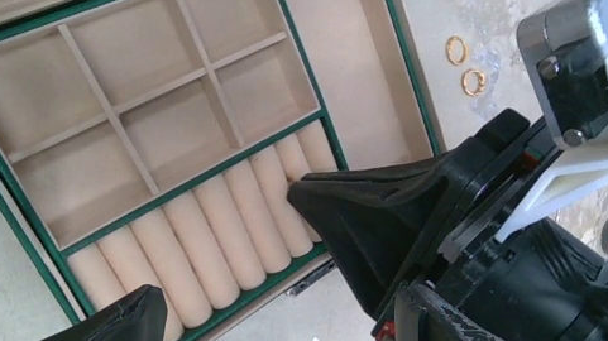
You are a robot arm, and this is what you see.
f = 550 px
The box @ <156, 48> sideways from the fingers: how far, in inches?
2.6 to the left

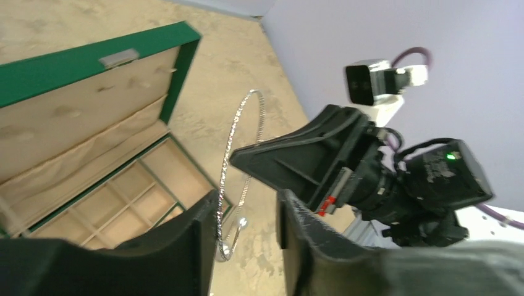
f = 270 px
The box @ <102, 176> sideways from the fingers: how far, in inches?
7.6 to the left

